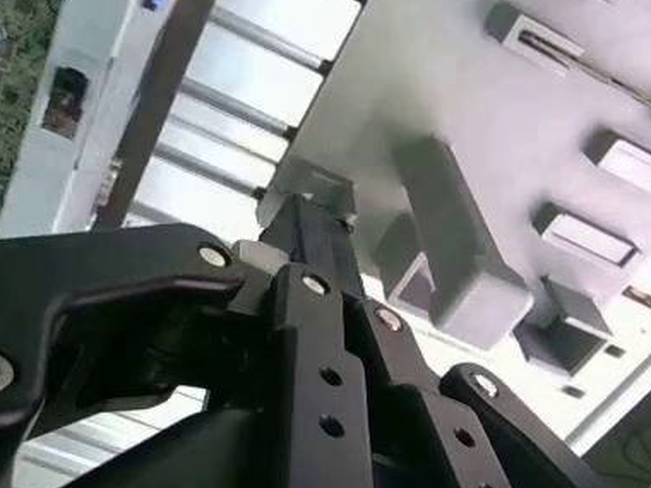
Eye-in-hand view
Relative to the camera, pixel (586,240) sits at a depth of 0.39m.
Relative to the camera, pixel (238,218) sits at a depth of 0.39m.
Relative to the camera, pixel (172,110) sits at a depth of 0.36m.
